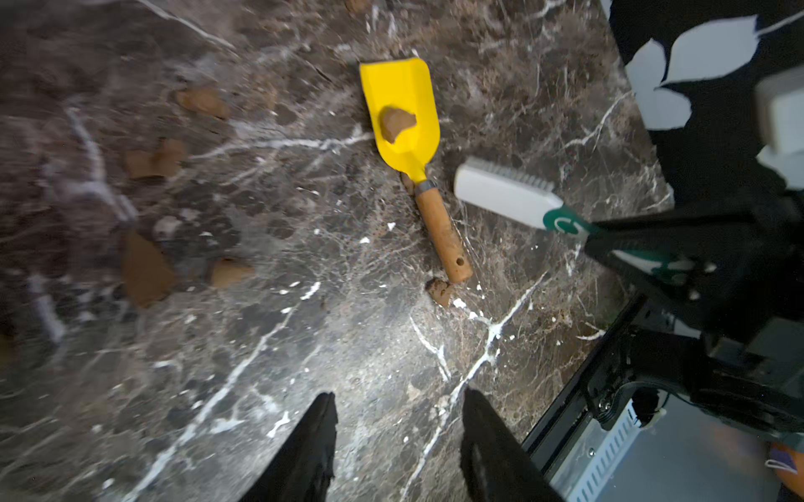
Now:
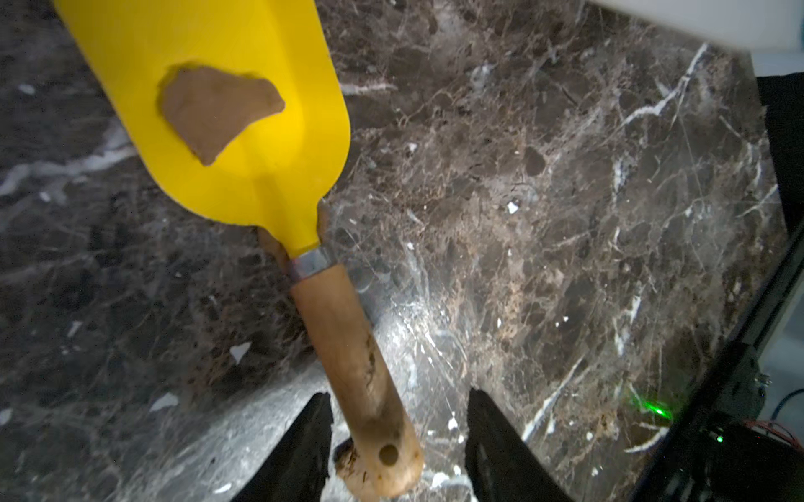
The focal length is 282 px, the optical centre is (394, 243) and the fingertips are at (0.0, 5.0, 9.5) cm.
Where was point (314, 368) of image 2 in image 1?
[418, 240]
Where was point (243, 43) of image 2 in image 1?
[405, 98]
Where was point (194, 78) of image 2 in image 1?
[387, 112]
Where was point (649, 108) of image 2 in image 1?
[578, 140]
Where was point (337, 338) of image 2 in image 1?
[438, 214]
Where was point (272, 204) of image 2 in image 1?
[410, 162]
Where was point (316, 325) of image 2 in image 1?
[430, 209]
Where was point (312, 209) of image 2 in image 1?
[423, 166]
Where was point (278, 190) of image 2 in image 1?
[413, 157]
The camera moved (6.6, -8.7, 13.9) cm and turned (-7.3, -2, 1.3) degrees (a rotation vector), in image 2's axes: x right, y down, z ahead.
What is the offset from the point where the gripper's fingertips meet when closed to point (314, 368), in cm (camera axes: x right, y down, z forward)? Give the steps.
In image 1: (418, 240)
Lens distortion: small
Corrected for the turn = (418, 240) rotated by (7.3, 2, -1.3) degrees = (428, 203)
Parallax in y = 203 - 368 = -165 px
Pixels from centre = 203 - 243 = -40 px
Depth = (focal length * move down - pixels from centre * move ahead) / parallax = (282 * (-8.7) - (-40) * 13.9) / (-165) = (-2453.4 - (-556)) / (-165) = -1897.4 / (-165) = 11.5 cm
Right of the camera ~ -3.3 cm
Down from the camera ~ 4.8 cm
From the fingertips = (right, down, depth) - fingertips = (-3.3, 4.8, 11.5) - (0.0, 5.0, 9.5) = (-3.3, -0.2, 2.0) cm
Is that point where the fingertips would close? no
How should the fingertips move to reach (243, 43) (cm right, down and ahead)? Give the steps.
In image 1: (405, 98)
Lens distortion: small
Corrected for the turn = (405, 98) rotated by (7.3, 2, -1.3) degrees = (412, 48)
Parallax in x = 412 - 243 = 169 px
Pixels from centre = 412 - 394 = 18 px
Depth = (focal length * move right - pixels from centre * move ahead) / parallax = (282 * 6.6 - 18 * 13.9) / 169 = (1861.2 - 250.2) / 169 = 1611 / 169 = 9.5 cm
Right of the camera ~ -5.1 cm
Down from the camera ~ -6.3 cm
From the fingertips = (right, down, depth) - fingertips = (-5.1, -6.3, 9.5) - (0.0, 5.0, 9.5) = (-5.1, -11.3, 0.0) cm
Is that point where the fingertips would close? no
